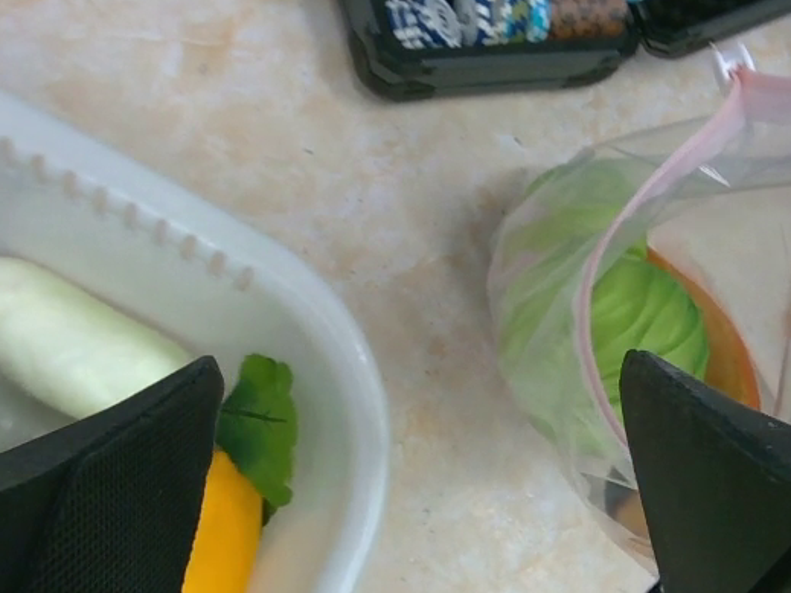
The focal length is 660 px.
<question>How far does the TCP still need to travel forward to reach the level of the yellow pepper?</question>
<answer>About 0.5 cm.</answer>
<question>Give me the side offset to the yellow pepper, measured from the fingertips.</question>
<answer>From here, 8.9 cm to the left.</answer>
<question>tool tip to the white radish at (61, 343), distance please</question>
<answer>I'd put it at 22.3 cm.</answer>
